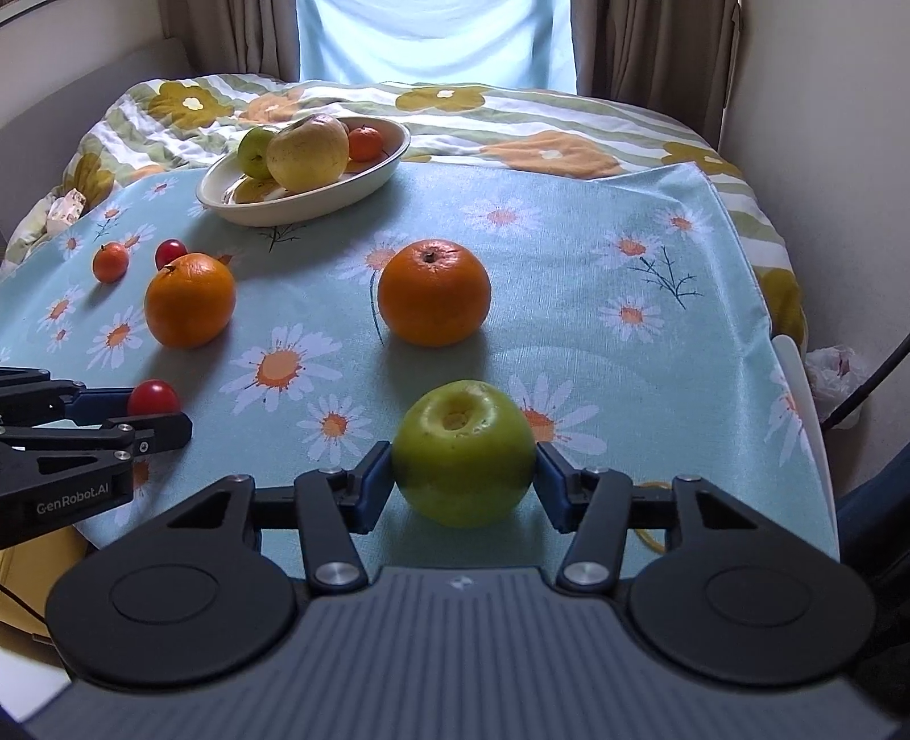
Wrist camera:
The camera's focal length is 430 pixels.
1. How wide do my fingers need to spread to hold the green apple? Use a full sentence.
The physical width of the green apple comes out to 4.3 centimetres.
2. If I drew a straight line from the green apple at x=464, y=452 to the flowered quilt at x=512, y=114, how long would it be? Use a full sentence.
The real-world distance between the green apple and the flowered quilt is approximately 105.0 centimetres.
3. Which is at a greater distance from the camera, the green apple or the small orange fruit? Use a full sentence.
Measured from the camera, the farther of the green apple and the small orange fruit is the small orange fruit.
